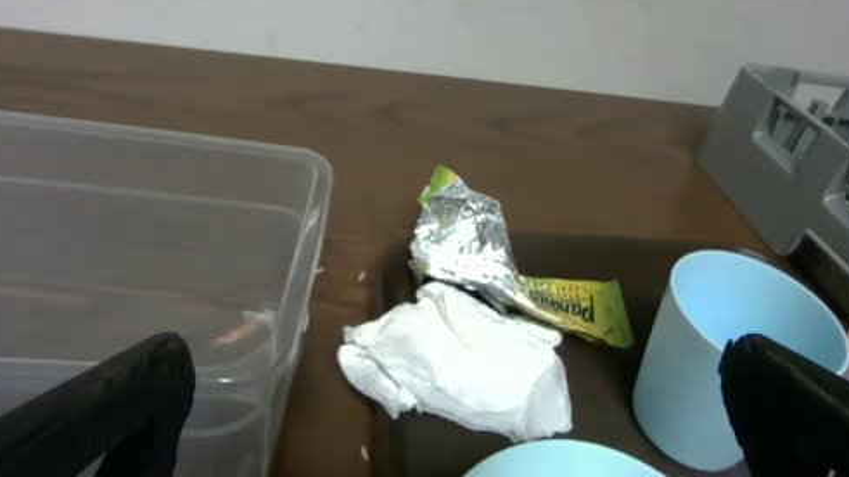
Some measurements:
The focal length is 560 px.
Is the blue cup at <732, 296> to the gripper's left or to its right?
Pretty sure it's right.

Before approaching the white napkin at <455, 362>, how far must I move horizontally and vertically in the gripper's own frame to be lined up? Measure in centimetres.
You'd move 0.3 centimetres to the left and 13.4 centimetres down.

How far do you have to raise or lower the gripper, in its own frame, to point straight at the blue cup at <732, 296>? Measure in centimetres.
The gripper's vertical error to the blue cup at <732, 296>, expressed in its own frame, is 10.9 centimetres down.

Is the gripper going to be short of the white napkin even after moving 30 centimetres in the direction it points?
no

